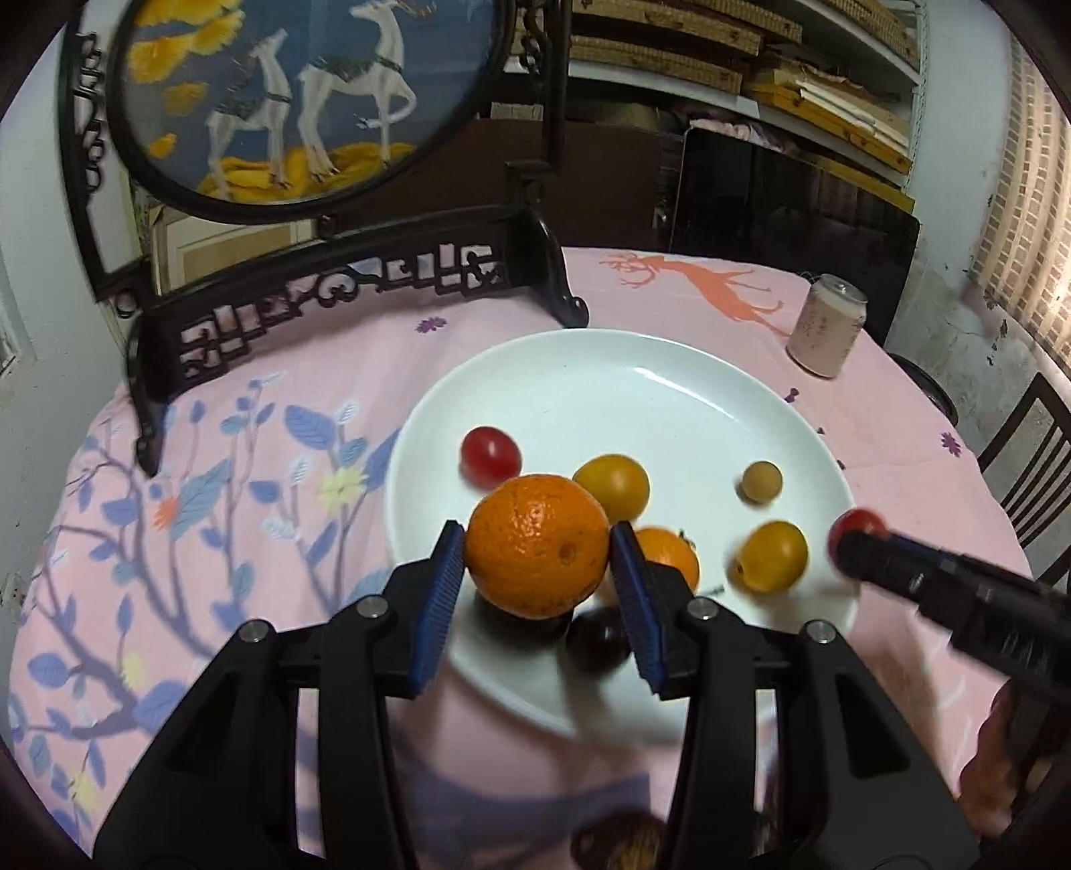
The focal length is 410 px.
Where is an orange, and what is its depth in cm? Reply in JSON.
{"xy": [535, 544], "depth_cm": 10.6}
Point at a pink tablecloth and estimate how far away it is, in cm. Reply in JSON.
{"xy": [267, 415], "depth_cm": 24.2}
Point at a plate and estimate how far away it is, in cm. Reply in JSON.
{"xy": [602, 374], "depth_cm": 28.0}
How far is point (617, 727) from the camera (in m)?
0.12
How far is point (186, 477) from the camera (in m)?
0.20
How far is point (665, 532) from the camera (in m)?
0.16
